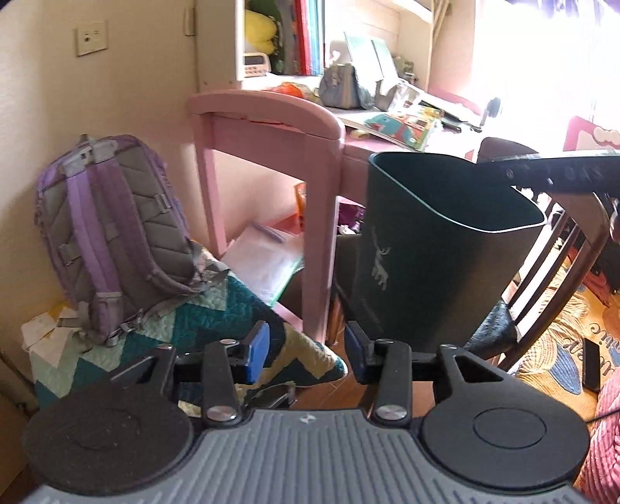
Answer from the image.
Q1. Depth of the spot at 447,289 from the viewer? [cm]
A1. Depth: 29.8cm.

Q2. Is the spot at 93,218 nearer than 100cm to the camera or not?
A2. Yes.

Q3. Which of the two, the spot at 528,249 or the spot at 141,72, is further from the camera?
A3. The farther one is the spot at 141,72.

